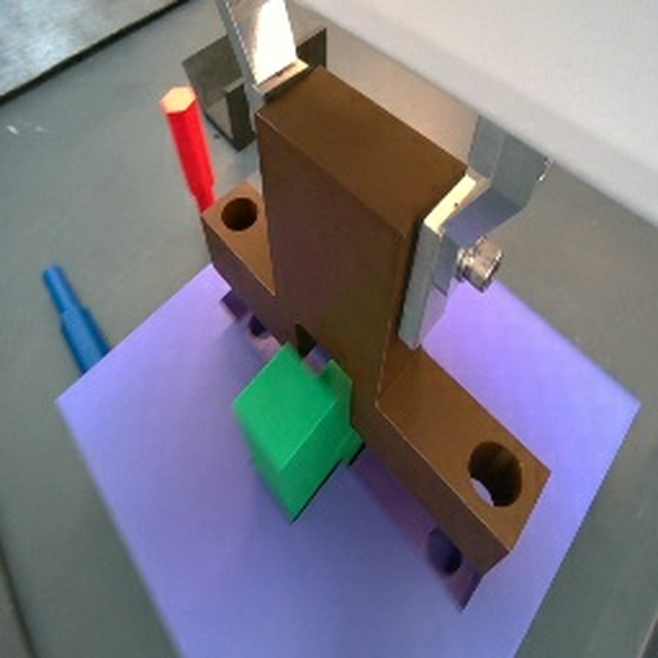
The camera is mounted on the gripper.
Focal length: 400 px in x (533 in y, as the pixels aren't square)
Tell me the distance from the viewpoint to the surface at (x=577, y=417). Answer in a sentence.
From where the picture was taken, the surface at (x=577, y=417) is about 21.5 cm away.
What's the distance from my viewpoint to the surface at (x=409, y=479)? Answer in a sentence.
The surface at (x=409, y=479) appears at a camera distance of 17.6 cm.
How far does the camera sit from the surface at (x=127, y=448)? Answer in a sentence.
Seen from the camera, the surface at (x=127, y=448) lies at a depth of 21.3 cm.
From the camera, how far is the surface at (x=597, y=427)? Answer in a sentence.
From the viewpoint of this photo, the surface at (x=597, y=427) is 21.2 cm away.
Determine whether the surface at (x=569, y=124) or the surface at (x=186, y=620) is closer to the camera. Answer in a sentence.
Depth-wise, of the surface at (x=569, y=124) and the surface at (x=186, y=620), the nearer is the surface at (x=569, y=124).
